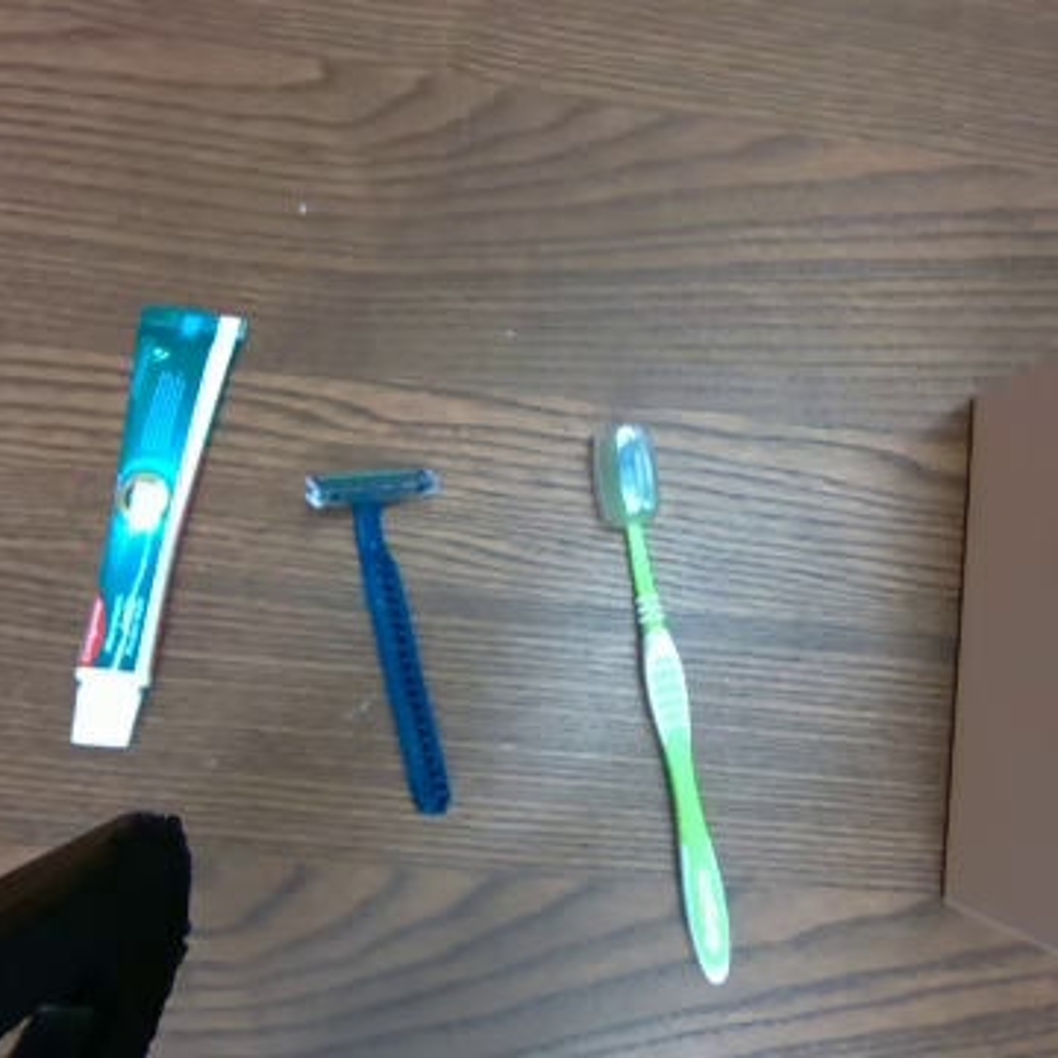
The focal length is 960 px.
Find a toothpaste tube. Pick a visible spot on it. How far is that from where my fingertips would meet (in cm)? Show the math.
Where the fingertips would meet: pixel (629, 869), depth ≈ 9.5 cm
Toothpaste tube: pixel (186, 339), depth ≈ 31.7 cm
Ahead = object depth − fingertip depth = 31.7 − 9.5 = 22.2 cm
Right of the fingertips ≈ -15.0 cm
Down from the fingertips ≈ -9.8 cm
Total distance = √(ahead² + right² + down²) = √(22.2² + (-15.0)² + (-9.8)²) = 28.5 cm
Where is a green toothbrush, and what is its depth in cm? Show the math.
Position in the image: (624, 442)
Edge pixels: (618, 428), (705, 977)
Size in pixels = √((705 − 618)² + (977 − 428)²) = 556 px
Actual size ≈ 18.3 cm
Depth = focal length × actual size ÷ size in pixels = 960 × 18.3 ÷ 556 = 31.6 cm
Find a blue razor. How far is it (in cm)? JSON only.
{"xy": [336, 489], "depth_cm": 30.5}
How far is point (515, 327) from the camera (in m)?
0.343
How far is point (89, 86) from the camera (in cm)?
33.4
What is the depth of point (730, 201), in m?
0.364
